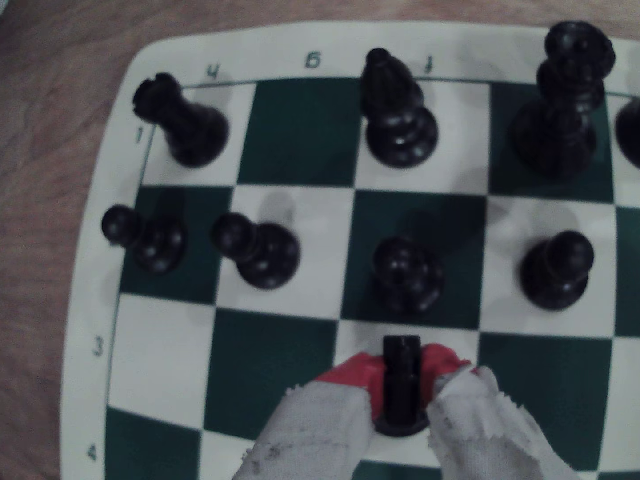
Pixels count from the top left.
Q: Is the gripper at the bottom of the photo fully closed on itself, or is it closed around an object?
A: Closed around an object
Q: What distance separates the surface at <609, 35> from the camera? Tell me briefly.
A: Depth: 14.7 cm.
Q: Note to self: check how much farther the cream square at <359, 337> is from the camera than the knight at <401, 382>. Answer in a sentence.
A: The cream square at <359, 337> is farther by 2.8 cm.
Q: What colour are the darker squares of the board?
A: The darker squares are dark green.
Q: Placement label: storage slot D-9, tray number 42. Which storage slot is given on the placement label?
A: D-9
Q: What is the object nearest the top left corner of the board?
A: It is a black rook.
